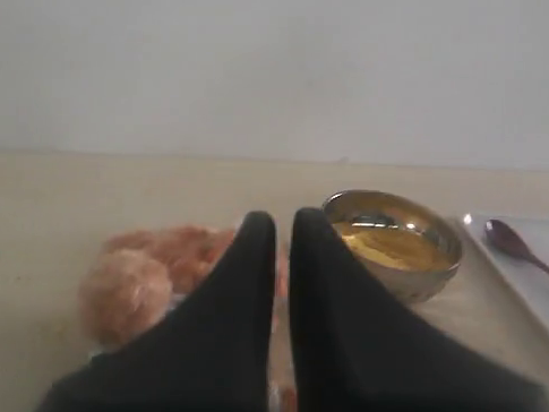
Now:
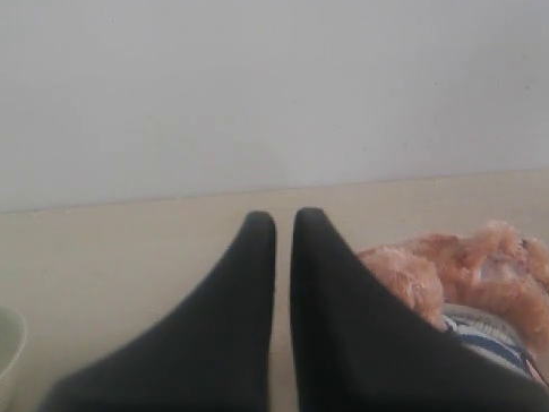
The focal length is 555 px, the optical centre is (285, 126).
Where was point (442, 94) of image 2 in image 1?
[231, 85]
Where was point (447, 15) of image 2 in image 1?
[245, 13]
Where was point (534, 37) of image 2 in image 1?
[316, 48]
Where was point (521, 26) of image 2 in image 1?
[307, 36]
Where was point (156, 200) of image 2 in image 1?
out of view
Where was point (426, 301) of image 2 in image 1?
[149, 302]
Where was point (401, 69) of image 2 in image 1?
[196, 56]
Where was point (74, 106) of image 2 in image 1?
out of view
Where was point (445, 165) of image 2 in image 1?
[225, 151]
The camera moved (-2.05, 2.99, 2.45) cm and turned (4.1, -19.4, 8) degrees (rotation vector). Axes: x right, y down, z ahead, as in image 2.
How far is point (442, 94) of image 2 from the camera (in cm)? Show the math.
In image 1: (231, 85)
Lens distortion: small
With the camera's turn undone = (231, 85) rotated by (-4.1, 19.4, -8) degrees = (419, 119)
Parallax in y = 119 − 94 = 25 px
Pixels from centre = 119 − 126 = -7 px
Depth = (focal length × move down − pixels from centre × move ahead) ÷ parallax = (555 × 2.99 − (-7) × 2.45) ÷ 25 = (1659.45 − (-17.15)) ÷ 25 = 1676.6 ÷ 25 = 67.1 cm
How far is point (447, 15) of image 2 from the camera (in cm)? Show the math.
In image 1: (245, 13)
Lens distortion: small
With the camera's turn undone = (245, 13) rotated by (-4.1, 19.4, -8) degrees = (422, 45)
Parallax in y = 45 − 15 = 30 px
Pixels from centre = 45 − 126 = -81 px
Depth = (focal length × move down − pixels from centre × move ahead) ÷ parallax = (555 × 2.99 − (-81) × 2.45) ÷ 30 = (1659.45 − (-198.45)) ÷ 30 = 1857.9 ÷ 30 = 61.9 cm
